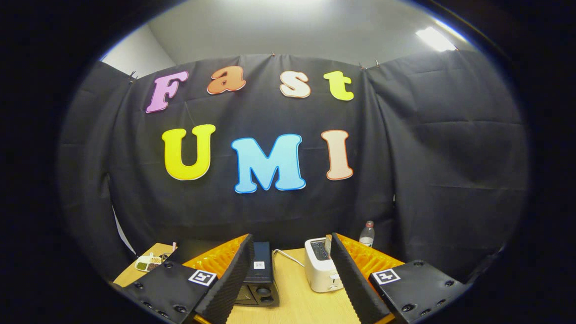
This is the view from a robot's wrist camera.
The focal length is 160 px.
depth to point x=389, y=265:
0.07 metres
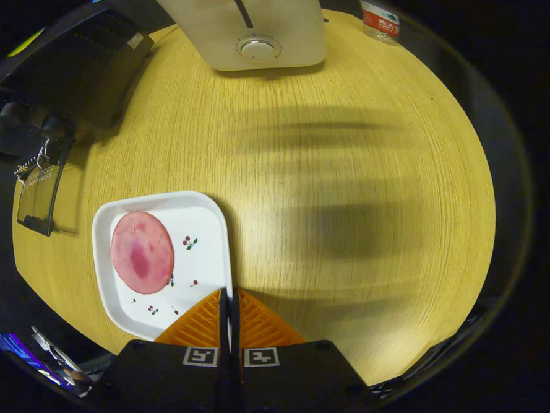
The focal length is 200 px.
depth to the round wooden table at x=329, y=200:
0.14 metres
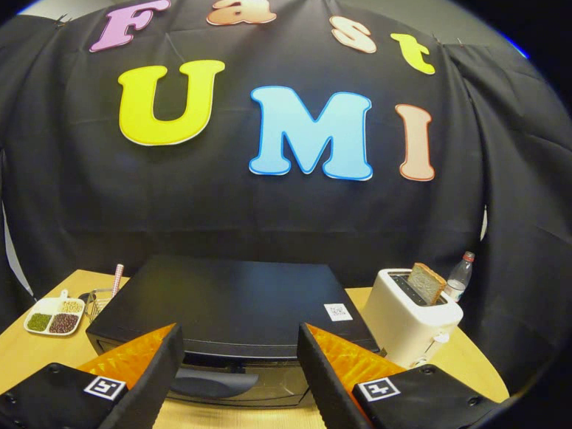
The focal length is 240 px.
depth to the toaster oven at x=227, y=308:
0.26 metres
